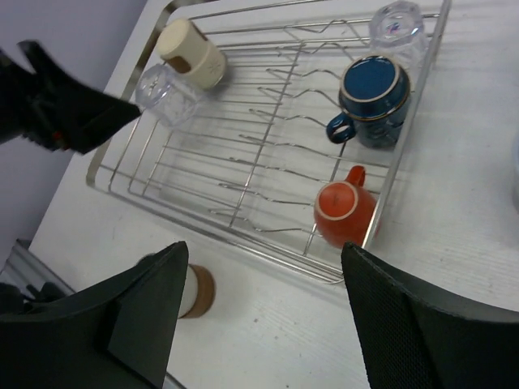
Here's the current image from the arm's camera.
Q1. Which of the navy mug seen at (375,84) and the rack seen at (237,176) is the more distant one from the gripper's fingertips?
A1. the rack

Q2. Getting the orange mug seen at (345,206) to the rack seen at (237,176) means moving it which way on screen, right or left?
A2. left

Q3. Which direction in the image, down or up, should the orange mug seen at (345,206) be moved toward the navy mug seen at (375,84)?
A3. up

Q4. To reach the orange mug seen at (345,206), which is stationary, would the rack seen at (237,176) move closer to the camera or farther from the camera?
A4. closer

